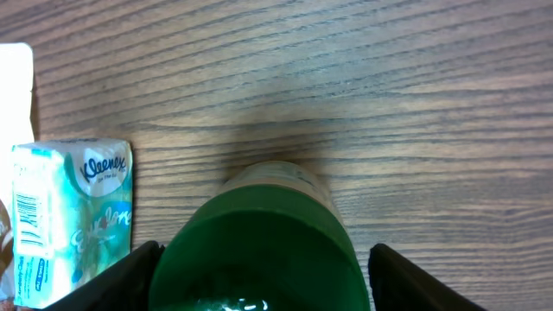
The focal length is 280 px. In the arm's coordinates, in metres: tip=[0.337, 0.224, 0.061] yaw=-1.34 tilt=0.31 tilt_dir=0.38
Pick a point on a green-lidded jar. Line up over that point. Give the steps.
Green-lidded jar: pixel (257, 256)
Spot straight below the gripper: (273, 257)
Error right in the picture ≈ -0.002 m
Error up in the picture ≈ 0.013 m
Picture right, in the arm's axes = (cos(yaw), sin(yaw)) = (cos(-1.34), sin(-1.34)) = (0.229, -0.973)
Picture up, in the arm's axes = (-sin(yaw), cos(yaw)) = (0.973, 0.229)
Move = error right × picture right + error up × picture up = -0.002 × (0.229, -0.973) + 0.013 × (0.973, 0.229) = (0.012, 0.005) m
Goal = tip + move = (0.337, 0.224) + (0.012, 0.005) = (0.349, 0.229) m
Distance to move = √(0.012² + 0.005²) = 0.013 m
Lined up before the move (within 0.02 m)? 0.013 < 0.02, so yes
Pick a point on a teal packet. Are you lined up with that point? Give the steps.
Teal packet: pixel (72, 214)
Spot straight below the gripper: (273, 257)
Error right in the picture ≈ -0.089 m
Error up in the picture ≈ 0.006 m
Picture right, in the arm's axes = (cos(yaw), sin(yaw)) = (cos(-1.34), sin(-1.34)) = (0.229, -0.973)
Picture up, in the arm's axes = (-sin(yaw), cos(yaw)) = (0.973, 0.229)
Move = error right × picture right + error up × picture up = -0.089 × (0.229, -0.973) + 0.006 × (0.973, 0.229) = (-0.015, 0.088) m
Goal = tip + move = (0.337, 0.224) + (-0.015, 0.088) = (0.322, 0.312) m
Distance to move = √((-0.015)² + 0.088²) = 0.089 m
Lined up (within 0.02 m)? 0.089 ≥ 0.02, so no
